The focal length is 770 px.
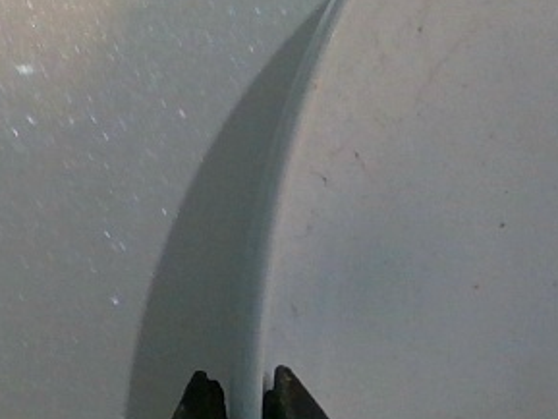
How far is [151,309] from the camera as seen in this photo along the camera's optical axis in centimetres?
10.7

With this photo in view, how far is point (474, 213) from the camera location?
12.2 cm

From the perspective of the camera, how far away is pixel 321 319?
0.109 metres

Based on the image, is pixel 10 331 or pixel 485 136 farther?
pixel 485 136

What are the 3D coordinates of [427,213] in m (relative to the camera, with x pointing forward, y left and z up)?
(0.118, -0.021, -0.001)

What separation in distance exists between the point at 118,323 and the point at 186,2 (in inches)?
1.86

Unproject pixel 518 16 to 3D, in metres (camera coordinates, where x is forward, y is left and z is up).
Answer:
(0.128, -0.037, 0.030)

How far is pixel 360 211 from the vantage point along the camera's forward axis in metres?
0.112

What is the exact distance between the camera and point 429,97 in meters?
0.119

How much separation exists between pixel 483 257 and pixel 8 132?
7.3 cm

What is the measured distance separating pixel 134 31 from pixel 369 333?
54mm

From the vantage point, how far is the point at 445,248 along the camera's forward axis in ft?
0.390

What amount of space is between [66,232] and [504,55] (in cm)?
7.3

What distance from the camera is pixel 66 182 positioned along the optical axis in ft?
0.343

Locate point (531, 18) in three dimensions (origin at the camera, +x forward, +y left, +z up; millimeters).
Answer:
(130, -40, 30)

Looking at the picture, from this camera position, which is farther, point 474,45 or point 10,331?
point 474,45

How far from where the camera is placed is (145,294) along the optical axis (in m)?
0.107

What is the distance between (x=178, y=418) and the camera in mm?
86
